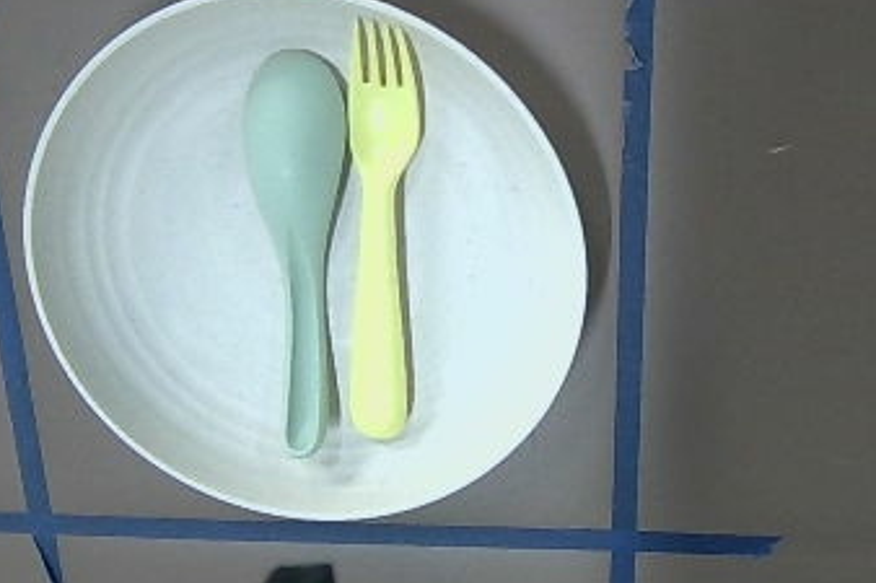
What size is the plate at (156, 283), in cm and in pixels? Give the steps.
Actual span: about 19.7 cm
Edges: (102, 50), (507, 455)
Span in the image = sqrt((507 - 102)^2 + (455 - 50)^2) = 573 px
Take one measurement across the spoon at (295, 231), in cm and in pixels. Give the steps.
Actual span: about 14.9 cm
Edges: (295, 50), (295, 454)
Span in the image = 454 - 50 = 404 px
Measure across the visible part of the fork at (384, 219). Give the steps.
Actual span: about 15.3 cm
Edges: (383, 439), (386, 24)
Span in the image = sqrt((386 - 383)^2 + (439 - 24)^2) = 415 px
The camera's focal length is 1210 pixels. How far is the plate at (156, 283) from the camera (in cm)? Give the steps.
Distance = focal length * actual span / span in the image = 1210 * 19.7 / 573 = 41.6 cm
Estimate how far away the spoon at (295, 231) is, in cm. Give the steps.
Distance = focal length * actual span / span in the image = 1210 * 14.9 / 404 = 44.6 cm
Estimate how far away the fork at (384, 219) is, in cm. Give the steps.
Distance = focal length * actual span / span in the image = 1210 * 15.3 / 415 = 44.6 cm
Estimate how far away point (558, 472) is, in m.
0.478
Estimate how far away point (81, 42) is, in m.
0.423
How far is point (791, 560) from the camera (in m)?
0.489
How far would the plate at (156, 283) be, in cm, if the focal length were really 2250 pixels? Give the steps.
Distance = focal length * actual span / span in the image = 2250 * 19.7 / 573 = 77.4 cm
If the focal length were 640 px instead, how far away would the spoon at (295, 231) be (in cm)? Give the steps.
Distance = focal length * actual span / span in the image = 640 * 14.9 / 404 = 23.6 cm
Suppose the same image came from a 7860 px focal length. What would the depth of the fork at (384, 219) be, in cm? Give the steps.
Distance = focal length * actual span / span in the image = 7860 * 15.3 / 415 = 289.8 cm
